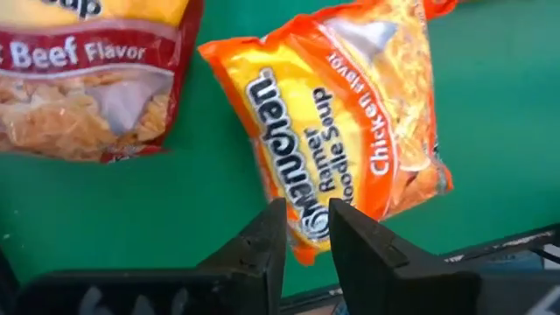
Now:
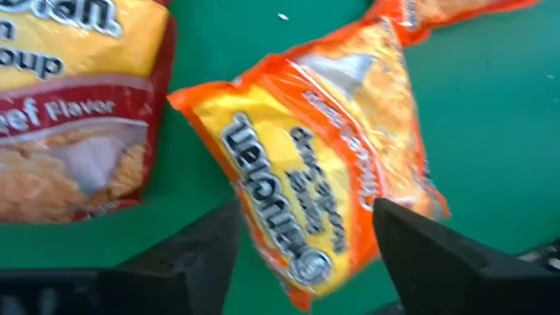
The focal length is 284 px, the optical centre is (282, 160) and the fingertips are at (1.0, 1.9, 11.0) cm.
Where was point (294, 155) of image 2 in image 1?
[314, 114]
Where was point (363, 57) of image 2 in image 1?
[387, 25]
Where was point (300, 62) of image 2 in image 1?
[327, 24]
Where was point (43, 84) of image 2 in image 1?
[82, 24]
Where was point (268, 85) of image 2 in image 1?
[294, 44]
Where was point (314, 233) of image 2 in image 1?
[325, 191]
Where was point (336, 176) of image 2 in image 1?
[351, 139]
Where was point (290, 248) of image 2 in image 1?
[301, 204]
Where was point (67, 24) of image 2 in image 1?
out of view
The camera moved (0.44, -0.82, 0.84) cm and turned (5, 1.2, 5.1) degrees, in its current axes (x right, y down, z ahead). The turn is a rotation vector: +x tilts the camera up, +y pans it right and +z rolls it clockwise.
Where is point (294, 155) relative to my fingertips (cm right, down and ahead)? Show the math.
In image 1: (314, 114)
Lens distortion: small
Corrected for the turn = (314, 114) rotated by (-5, -1.2, -5.1) degrees = (305, 137)
Parallax in y = 137 − 155 = -18 px
Pixels from centre = 137 − 160 = -23 px
Depth = (focal length × move down − pixels from centre × move ahead) ÷ parallax = (284 × (-0.82) − (-23) × 0.84) ÷ (-18) = (-232.88 − (-19.32)) ÷ (-18) = -213.56 ÷ (-18) = 11.9 cm
Right of the camera = (x − centre x) × depth ÷ focal length = (294 − 282) × 11.9 ÷ 284 = 0.5 cm
Down from the camera = (y − centre y) × depth ÷ focal length = (155 − 160) × 11.9 ÷ 284 = -0.2 cm
From the fingertips = (right, down, depth) − fingertips = (0.5, -0.2, 11.9) − (1.0, 1.9, 11.0) = (-0.5, -2.1, 0.9) cm
Between the fingers? no
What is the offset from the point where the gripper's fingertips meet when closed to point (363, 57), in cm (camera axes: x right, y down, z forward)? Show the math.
In image 1: (387, 25)
Lens distortion: small
Corrected for the turn = (387, 25) rotated by (-5, -1.2, -5.1) degrees = (366, 47)
Parallax in y = 47 − 57 = -10 px
Pixels from centre = 47 − 160 = -113 px
Depth = (focal length × move down − pixels from centre × move ahead) ÷ parallax = (284 × (-0.82) − (-113) × 0.84) ÷ (-10) = (-232.88 − (-94.92)) ÷ (-10) = -137.96 ÷ (-10) = 13.8 cm
Right of the camera = (x − centre x) × depth ÷ focal length = (363 − 282) × 13.8 ÷ 284 = 3.9 cm
Down from the camera = (y − centre y) × depth ÷ focal length = (57 − 160) × 13.8 ÷ 284 = -5.0 cm
From the fingertips = (right, down, depth) − fingertips = (3.9, -5.0, 13.8) − (1.0, 1.9, 11.0) = (2.9, -6.9, 2.8) cm
Between the fingers? no
